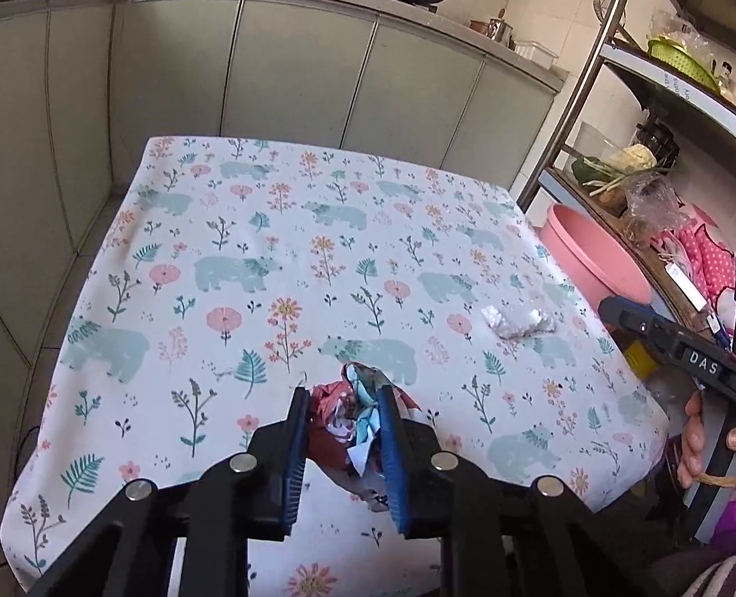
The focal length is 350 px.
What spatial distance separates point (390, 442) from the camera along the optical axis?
9.0 centimetres

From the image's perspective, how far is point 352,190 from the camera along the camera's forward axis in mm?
384

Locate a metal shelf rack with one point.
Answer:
(602, 67)

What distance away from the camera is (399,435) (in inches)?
3.57

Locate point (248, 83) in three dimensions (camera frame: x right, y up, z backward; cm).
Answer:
(-33.9, 63.9, -84.4)

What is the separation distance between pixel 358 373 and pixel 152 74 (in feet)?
3.561

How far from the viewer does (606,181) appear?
0.641 meters

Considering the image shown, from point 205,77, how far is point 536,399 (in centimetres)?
108.1

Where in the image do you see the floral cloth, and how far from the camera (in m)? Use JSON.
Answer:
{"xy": [233, 197], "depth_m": 0.312}

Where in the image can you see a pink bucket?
[591,254]

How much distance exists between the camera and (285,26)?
0.746 meters

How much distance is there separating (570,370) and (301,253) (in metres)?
0.264

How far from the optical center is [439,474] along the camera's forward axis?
0.074 metres

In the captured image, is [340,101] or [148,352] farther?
[340,101]

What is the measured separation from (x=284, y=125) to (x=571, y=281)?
0.945 m

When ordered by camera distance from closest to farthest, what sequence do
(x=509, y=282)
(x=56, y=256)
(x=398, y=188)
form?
(x=509, y=282), (x=398, y=188), (x=56, y=256)

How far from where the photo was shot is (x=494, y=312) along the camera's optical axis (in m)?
0.271

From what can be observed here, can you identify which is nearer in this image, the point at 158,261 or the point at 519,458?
the point at 519,458

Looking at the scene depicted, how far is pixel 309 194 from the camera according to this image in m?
0.351

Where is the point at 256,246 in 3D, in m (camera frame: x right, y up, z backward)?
(-0.090, 0.043, -0.272)
